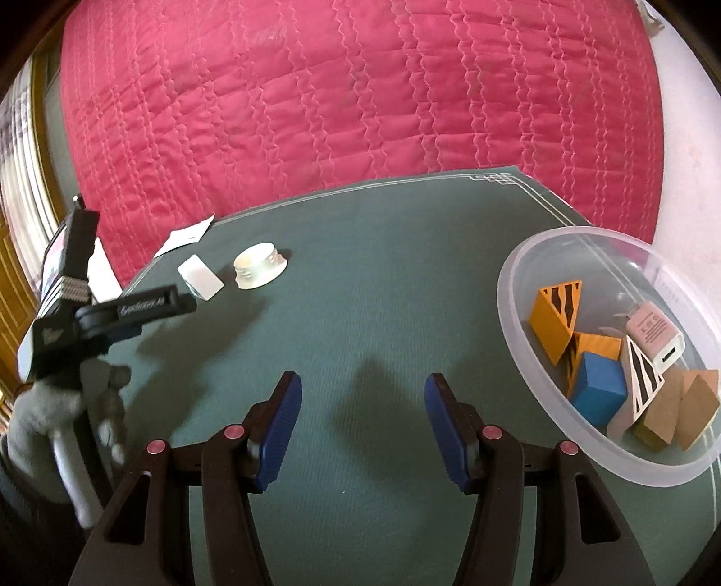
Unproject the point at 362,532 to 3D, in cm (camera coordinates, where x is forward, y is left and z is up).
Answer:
(9.9, -0.1, -10.8)

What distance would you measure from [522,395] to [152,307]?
245 millimetres

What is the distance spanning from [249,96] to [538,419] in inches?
24.65

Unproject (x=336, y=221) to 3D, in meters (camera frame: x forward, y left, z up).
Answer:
(0.371, 0.034, 0.115)

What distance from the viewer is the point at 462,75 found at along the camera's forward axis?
34.1 cm

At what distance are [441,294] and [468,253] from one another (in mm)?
67

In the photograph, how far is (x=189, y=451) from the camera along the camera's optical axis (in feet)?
0.22

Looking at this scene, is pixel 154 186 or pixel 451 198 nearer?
pixel 451 198

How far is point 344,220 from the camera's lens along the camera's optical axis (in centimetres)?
36.8

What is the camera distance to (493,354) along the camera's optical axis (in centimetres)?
16.2

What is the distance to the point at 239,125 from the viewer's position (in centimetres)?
43.2

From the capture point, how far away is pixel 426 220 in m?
0.32

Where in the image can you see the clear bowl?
(532, 356)

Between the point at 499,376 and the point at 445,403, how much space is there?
80mm

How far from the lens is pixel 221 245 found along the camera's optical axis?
1.359 ft

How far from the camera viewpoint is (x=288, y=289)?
0.27 m

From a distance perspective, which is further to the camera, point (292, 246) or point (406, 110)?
point (406, 110)

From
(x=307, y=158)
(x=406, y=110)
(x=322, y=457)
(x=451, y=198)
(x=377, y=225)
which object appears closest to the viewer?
(x=322, y=457)
